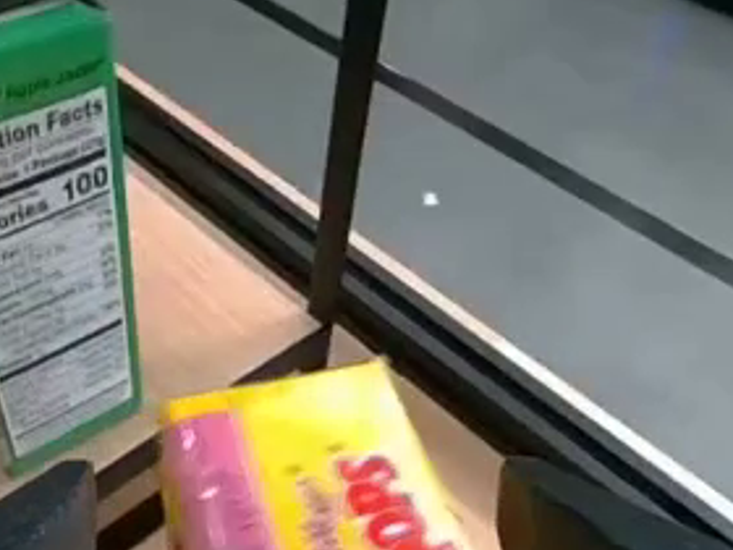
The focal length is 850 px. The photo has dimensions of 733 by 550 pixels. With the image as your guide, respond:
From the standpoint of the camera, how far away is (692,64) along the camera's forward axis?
2369 mm

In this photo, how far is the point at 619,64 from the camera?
2.336m

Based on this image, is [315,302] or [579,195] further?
[579,195]

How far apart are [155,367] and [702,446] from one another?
54.44 inches

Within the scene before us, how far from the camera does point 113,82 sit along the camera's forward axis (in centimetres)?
16.1

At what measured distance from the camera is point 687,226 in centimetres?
187.6

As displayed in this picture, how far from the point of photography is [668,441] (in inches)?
57.43

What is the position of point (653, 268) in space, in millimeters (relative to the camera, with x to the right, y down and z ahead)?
(546, -7, 1766)

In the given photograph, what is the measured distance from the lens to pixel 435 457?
29.0cm

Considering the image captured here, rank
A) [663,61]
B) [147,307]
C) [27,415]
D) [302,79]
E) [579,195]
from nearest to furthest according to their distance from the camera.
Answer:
[27,415]
[147,307]
[579,195]
[302,79]
[663,61]

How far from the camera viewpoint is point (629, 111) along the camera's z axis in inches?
85.53

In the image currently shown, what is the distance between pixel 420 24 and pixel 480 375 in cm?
220.7

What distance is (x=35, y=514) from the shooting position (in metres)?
0.078

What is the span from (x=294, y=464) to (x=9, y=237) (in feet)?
0.257

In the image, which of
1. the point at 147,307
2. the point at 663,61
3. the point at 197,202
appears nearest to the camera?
the point at 147,307

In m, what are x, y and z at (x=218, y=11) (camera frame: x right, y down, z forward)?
(-0.406, -0.705, 2.300)

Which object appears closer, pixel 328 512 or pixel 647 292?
pixel 328 512

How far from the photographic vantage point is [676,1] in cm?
264.7

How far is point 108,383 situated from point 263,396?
86 mm

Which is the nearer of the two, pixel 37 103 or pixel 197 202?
pixel 37 103

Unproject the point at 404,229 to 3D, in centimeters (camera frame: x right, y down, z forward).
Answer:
(6.8, -9.0, 176.4)

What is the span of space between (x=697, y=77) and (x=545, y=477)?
2418mm

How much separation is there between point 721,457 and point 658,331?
0.272 m
